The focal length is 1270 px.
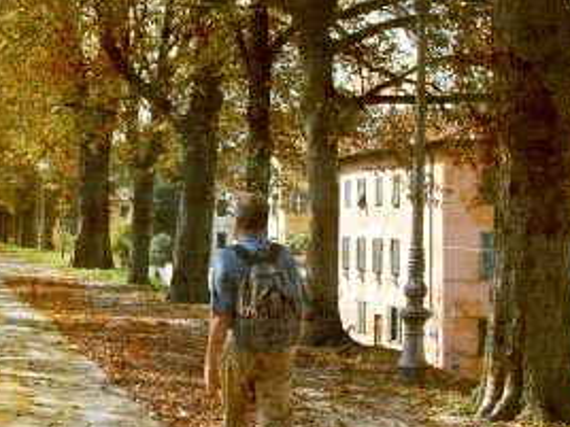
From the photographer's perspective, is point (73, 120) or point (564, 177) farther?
point (73, 120)

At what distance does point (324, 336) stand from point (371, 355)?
0.95 m

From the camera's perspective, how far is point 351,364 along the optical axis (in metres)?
15.4

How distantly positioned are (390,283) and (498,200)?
156ft

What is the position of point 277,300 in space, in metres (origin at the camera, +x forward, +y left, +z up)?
(6.60, 0.04, -0.45)

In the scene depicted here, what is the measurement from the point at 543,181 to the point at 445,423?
7.00ft

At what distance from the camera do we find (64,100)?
93.2ft

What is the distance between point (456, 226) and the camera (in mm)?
54133

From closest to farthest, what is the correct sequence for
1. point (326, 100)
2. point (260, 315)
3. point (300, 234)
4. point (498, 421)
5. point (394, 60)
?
point (260, 315) → point (498, 421) → point (326, 100) → point (394, 60) → point (300, 234)

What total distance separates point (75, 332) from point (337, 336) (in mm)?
3817

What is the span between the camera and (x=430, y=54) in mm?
19378

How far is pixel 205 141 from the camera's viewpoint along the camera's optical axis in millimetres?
24100

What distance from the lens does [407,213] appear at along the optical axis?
56.8m

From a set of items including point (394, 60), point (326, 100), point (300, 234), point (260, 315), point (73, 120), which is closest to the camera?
point (260, 315)

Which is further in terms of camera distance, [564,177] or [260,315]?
[564,177]

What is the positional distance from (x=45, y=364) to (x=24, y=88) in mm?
14429

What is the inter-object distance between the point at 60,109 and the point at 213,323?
2218 centimetres

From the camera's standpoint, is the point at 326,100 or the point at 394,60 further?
the point at 394,60

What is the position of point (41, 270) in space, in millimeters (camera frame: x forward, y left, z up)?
(39572, 7662, -1817)

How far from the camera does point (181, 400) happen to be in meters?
11.5

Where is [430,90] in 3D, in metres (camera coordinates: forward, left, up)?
(20.16, -2.23, 1.91)

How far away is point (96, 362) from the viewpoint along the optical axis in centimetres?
1437

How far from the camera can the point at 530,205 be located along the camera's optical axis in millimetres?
10735
